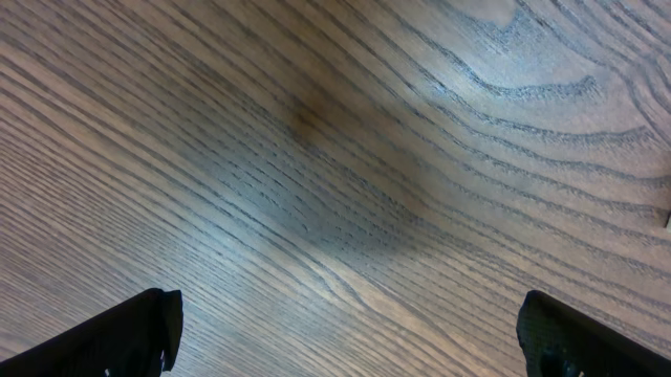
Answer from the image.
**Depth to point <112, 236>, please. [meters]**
0.164

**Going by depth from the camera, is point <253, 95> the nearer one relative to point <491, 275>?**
Yes

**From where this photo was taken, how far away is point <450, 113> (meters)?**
0.130

